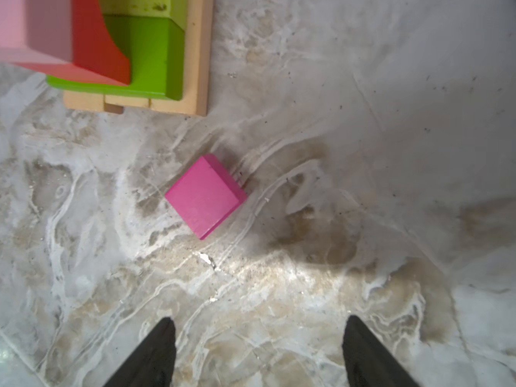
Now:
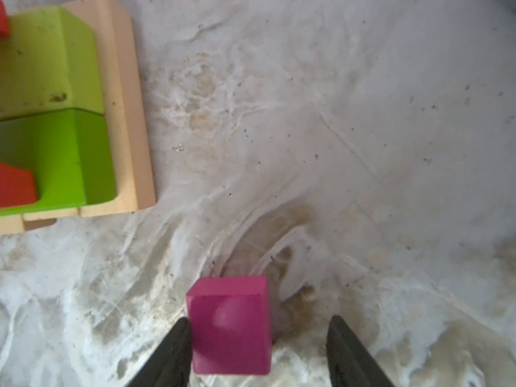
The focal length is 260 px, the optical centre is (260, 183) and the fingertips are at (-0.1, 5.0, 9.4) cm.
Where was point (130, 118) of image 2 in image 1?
[203, 39]
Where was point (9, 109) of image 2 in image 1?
[119, 8]
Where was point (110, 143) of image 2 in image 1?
[184, 55]
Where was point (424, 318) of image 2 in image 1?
[391, 251]
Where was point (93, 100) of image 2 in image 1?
[180, 17]
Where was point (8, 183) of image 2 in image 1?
[117, 63]
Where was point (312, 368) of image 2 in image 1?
[298, 269]
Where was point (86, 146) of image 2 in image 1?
[172, 51]
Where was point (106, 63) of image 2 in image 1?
out of view
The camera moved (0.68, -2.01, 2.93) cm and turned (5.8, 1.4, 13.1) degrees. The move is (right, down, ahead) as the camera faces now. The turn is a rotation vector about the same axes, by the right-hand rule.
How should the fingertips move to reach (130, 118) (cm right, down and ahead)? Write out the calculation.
Same point in image 1: (203, 39)
Lens distortion: small
Without the rotation = (203, 39) rotated by (-5.8, -1.4, -13.1) degrees = (172, 87)
Shift in x = 172 − 130 = 42 px
Pixels from centre = 172 − 260 = -88 px
Depth = (focal length × move right − pixels from centre × move ahead) ÷ shift = (260 × 0.68 − (-88) × 2.93) ÷ 42 = (176.8 − (-257.84)) ÷ 42 = 434.64 ÷ 42 = 10.3 cm
Right of the camera = (x − centre x) × depth ÷ focal length = (130 − 260) × 10.3 ÷ 260 = -5.2 cm
Down from the camera = (y − centre y) × depth ÷ focal length = (118 − 183) × 10.3 ÷ 260 = -2.6 cm
From the fingertips = (right, down, depth) − fingertips = (-5.2, -2.6, 10.3) − (-0.1, 5.0, 9.4) = (-5.1, -7.6, 0.9) cm
Between the fingers? no
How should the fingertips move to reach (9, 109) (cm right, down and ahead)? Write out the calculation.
Same point in image 1: (119, 8)
Lens distortion: small
Without the rotation = (119, 8) rotated by (-5.8, -1.4, -13.1) degrees = (87, 76)
Shift in x = 87 − 9 = 78 px
Pixels from centre = 87 − 260 = -173 px
Depth = (focal length × move right − pixels from centre × move ahead) ÷ shift = (260 × 0.68 − (-173) × 2.93) ÷ 78 = (176.8 − (-506.89)) ÷ 78 = 683.69 ÷ 78 = 8.8 cm
Right of the camera = (x − centre x) × depth ÷ focal length = (9 − 260) × 8.8 ÷ 260 = -8.5 cm
Down from the camera = (y − centre y) × depth ÷ focal length = (109 − 183) × 8.8 ÷ 260 = -2.5 cm
From the fingertips = (right, down, depth) − fingertips = (-8.5, -2.5, 8.8) − (-0.1, 5.0, 9.4) = (-8.4, -7.5, -0.6) cm
Between the fingers? no
